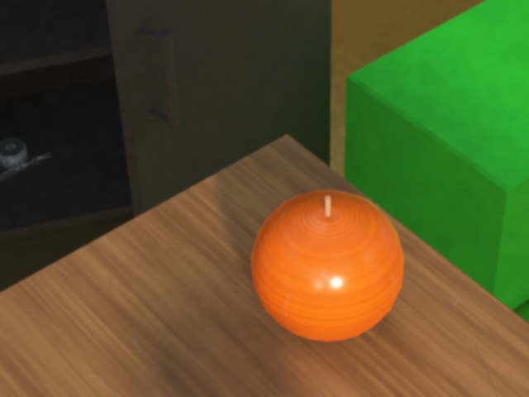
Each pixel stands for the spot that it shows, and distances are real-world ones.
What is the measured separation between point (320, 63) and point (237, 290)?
3.358 ft

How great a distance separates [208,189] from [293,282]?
0.128 metres

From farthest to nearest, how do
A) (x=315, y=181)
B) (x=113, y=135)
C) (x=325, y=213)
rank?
1. (x=113, y=135)
2. (x=315, y=181)
3. (x=325, y=213)

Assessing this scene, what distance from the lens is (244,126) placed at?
154.6 centimetres

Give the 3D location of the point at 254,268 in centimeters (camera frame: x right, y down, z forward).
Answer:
(-0.5, 3.1, 60.0)

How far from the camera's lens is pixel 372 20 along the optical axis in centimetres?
205.2

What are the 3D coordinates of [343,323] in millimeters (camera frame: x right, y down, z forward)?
(34, 54, 586)

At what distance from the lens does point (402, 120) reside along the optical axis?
5.072 ft

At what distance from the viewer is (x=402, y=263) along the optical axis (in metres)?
0.602

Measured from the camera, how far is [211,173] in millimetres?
1526

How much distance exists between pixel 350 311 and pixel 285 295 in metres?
0.029

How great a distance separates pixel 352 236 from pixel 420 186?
101.0 cm

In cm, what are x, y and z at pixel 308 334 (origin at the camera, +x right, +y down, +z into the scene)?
(1.9, 6.0, 59.5)

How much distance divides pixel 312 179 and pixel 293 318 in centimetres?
12.6

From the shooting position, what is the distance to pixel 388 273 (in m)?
0.587

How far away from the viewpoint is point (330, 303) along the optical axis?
57.9 cm

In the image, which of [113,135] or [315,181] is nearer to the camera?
[315,181]

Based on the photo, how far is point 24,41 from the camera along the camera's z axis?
5.191ft

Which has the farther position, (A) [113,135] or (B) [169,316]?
(A) [113,135]

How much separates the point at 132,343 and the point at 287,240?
0.305 feet

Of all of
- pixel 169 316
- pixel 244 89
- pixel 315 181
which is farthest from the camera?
pixel 244 89

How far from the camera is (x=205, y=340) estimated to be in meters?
0.621
